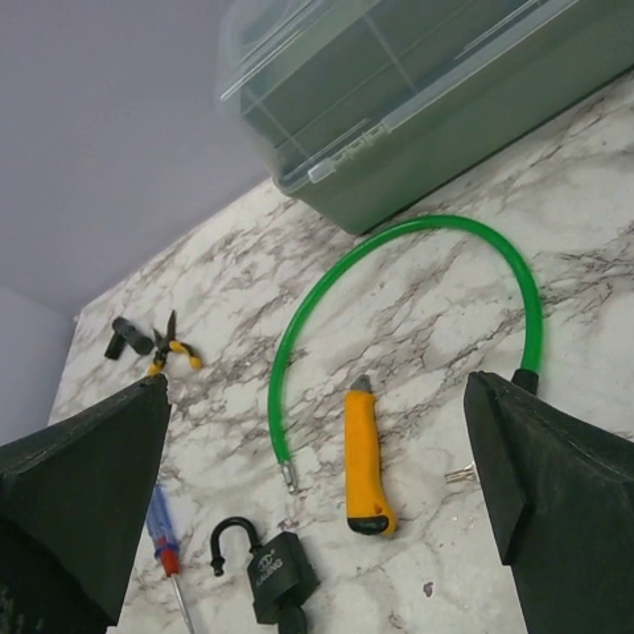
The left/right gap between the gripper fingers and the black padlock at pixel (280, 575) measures 4 cm to the left.
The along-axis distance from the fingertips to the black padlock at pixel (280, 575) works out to 3 cm.
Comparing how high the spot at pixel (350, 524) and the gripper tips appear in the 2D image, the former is lower.
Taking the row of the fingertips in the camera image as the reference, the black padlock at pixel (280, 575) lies below it.
